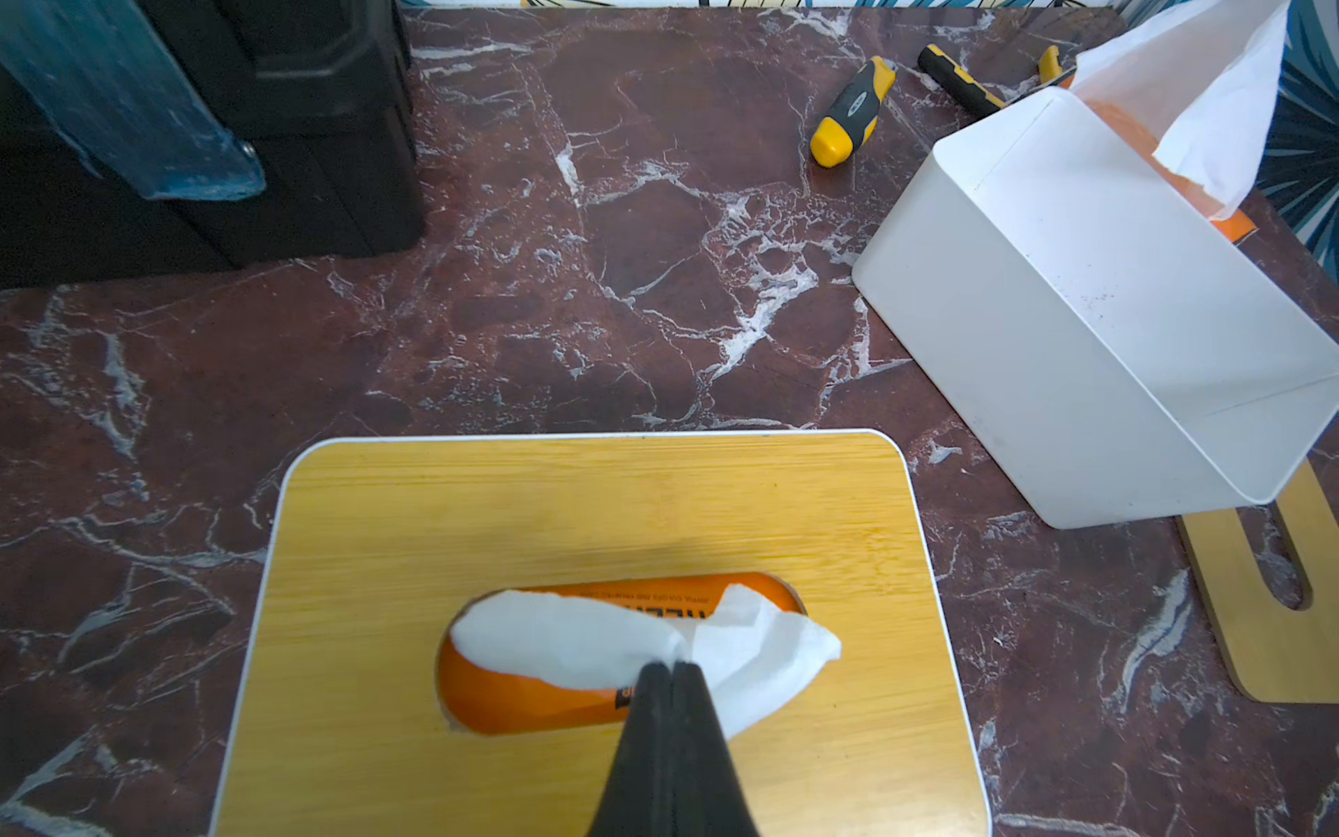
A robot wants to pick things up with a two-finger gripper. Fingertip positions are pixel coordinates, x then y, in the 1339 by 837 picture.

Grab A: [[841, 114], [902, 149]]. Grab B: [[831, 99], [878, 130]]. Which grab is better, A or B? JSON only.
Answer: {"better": "B", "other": "finger_hits_object"}

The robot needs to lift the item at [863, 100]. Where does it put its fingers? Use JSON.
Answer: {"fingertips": [[822, 100], [882, 135]]}

